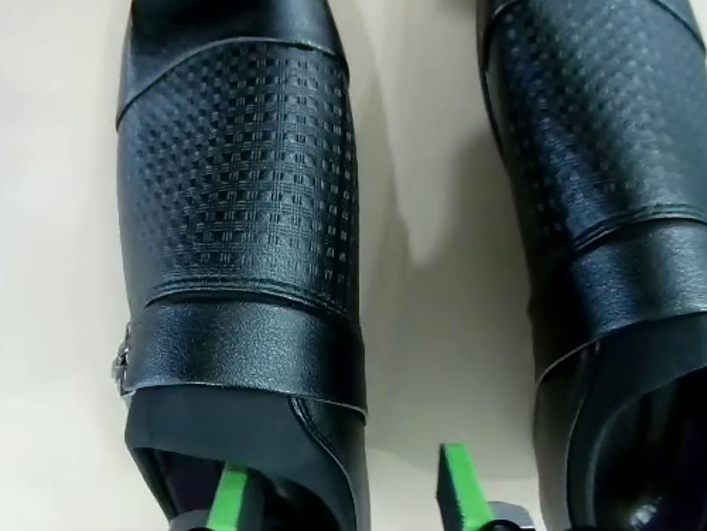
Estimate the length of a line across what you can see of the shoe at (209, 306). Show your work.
Actual size ≈ 6.8 cm
Edges: (130, 309), (358, 303)
Size in the image = sqrt((358 - 130)^2 + (309 - 303)^2) = 228 px
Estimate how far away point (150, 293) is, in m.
0.14
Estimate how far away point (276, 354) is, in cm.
12.7
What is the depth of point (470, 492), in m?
0.12
